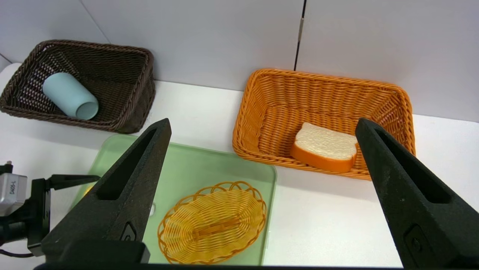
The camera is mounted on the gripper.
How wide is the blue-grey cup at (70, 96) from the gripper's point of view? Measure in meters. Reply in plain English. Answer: Edge to edge, the blue-grey cup at (70, 96) spans 0.069 m.
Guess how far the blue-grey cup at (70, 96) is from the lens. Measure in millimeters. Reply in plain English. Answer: From the lens, the blue-grey cup at (70, 96) is about 512 mm away.
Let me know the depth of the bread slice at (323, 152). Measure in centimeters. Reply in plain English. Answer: Along the camera's viewing axis, the bread slice at (323, 152) is 38.0 cm out.
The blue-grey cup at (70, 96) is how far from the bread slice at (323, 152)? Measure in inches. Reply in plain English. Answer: The real-world distance between the bread slice at (323, 152) and the blue-grey cup at (70, 96) is approximately 20.5 in.
